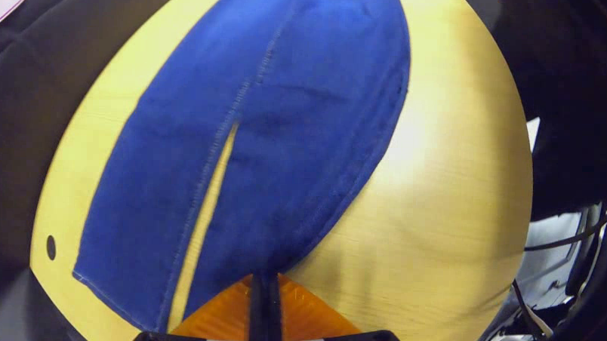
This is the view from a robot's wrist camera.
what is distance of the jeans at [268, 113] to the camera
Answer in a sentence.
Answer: The z-distance from the camera to the jeans at [268, 113] is 20.8 cm.
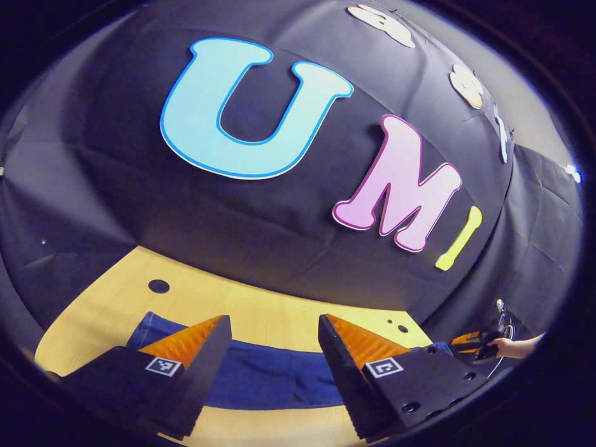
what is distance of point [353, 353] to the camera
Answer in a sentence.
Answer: The z-distance from the camera to point [353, 353] is 8.7 cm.
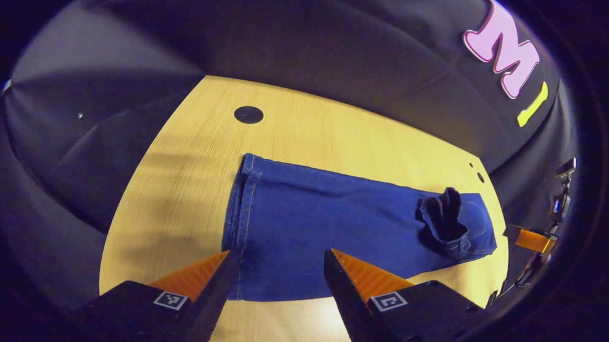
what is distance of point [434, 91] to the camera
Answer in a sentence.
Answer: The z-distance from the camera to point [434, 91] is 33.9 cm.
